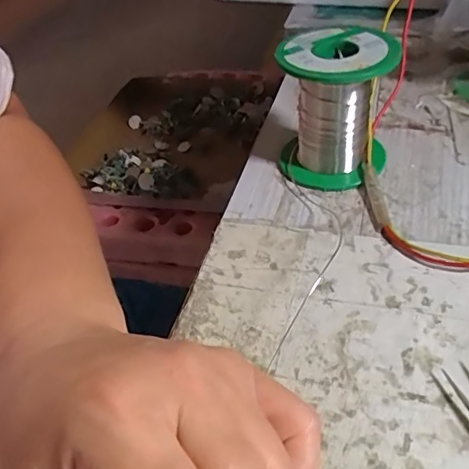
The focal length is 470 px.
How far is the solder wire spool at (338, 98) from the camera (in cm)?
29.0
